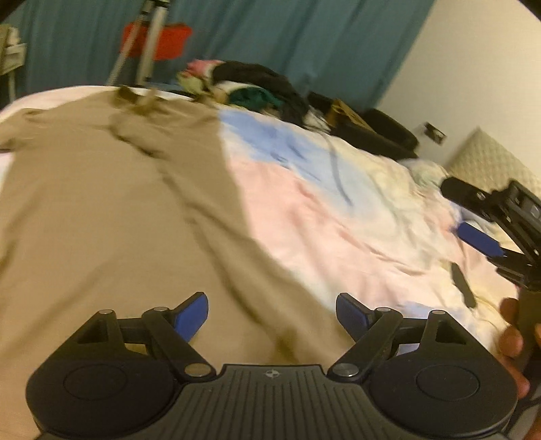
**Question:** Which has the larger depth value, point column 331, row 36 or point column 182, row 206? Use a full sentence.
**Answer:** Of the two, point column 331, row 36 and point column 182, row 206, the farther is point column 331, row 36.

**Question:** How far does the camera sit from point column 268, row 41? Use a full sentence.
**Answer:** From where the picture was taken, point column 268, row 41 is about 133 cm away.

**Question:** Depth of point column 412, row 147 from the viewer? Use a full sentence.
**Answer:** The depth of point column 412, row 147 is 151 cm.

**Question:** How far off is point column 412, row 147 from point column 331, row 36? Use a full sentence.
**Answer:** The direct distance between point column 331, row 36 and point column 412, row 147 works out to 96 cm.

